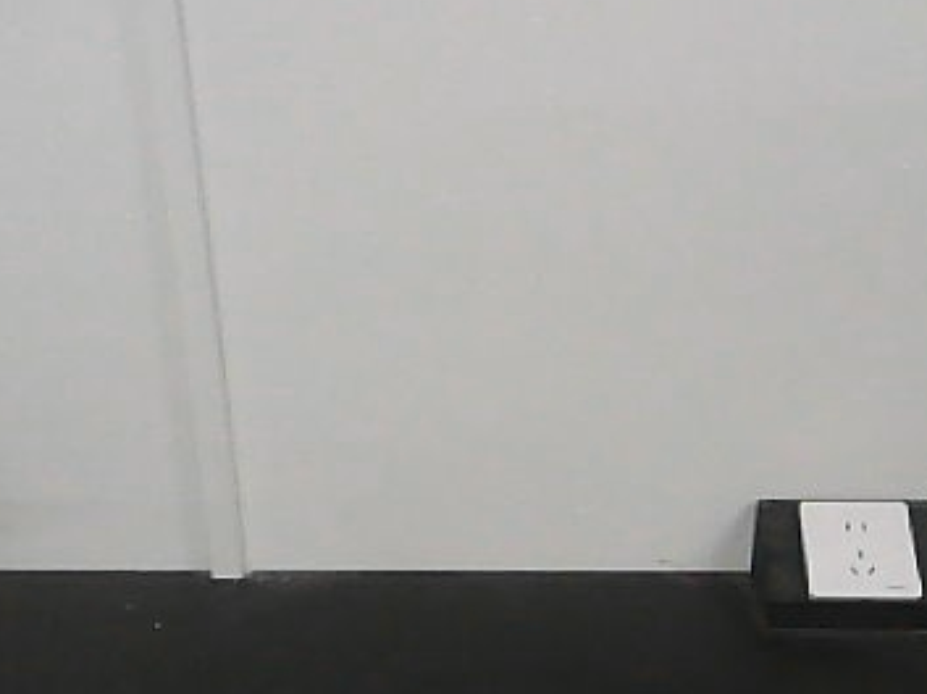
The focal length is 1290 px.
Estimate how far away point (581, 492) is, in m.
1.050
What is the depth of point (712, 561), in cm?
107.1
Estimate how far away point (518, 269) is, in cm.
97.1
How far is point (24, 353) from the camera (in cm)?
101.6
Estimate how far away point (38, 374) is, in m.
1.022
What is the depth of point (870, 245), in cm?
96.3
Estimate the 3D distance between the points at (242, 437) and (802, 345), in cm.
44.4
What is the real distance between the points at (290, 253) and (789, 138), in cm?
37.6
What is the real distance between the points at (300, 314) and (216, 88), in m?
0.172
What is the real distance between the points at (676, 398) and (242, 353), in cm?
33.8
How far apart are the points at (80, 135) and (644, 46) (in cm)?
41.3
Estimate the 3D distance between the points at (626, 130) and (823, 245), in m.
0.170
